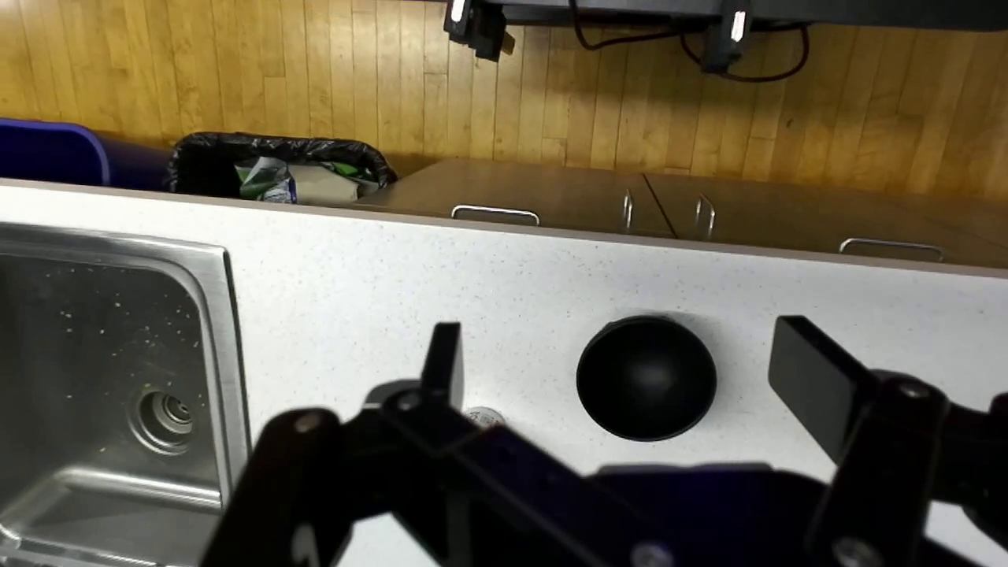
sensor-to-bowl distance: 55.0 cm.
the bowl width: 12.4 cm.
